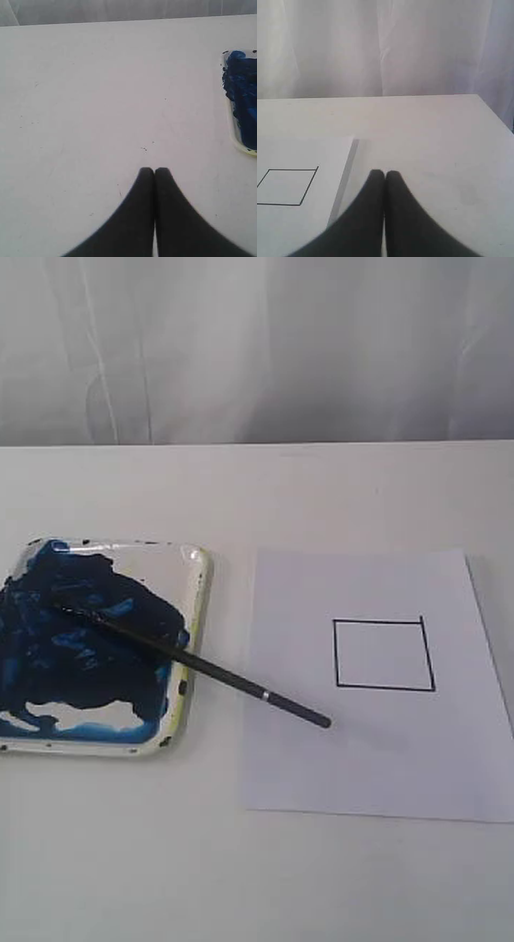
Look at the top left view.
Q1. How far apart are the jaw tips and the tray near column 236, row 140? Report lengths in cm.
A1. Looks like 23.2 cm.

